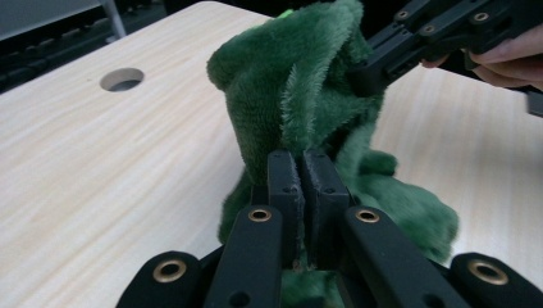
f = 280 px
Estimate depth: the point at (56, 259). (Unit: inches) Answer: I'd estimate 7.6 inches.
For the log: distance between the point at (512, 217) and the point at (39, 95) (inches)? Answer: Somewhere around 18.9 inches.
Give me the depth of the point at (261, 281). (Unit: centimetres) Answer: I'd say 5.0 centimetres.
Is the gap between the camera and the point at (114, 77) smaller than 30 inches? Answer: Yes
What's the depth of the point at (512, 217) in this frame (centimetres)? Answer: Close to 22.7 centimetres.
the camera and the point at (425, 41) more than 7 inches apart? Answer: No
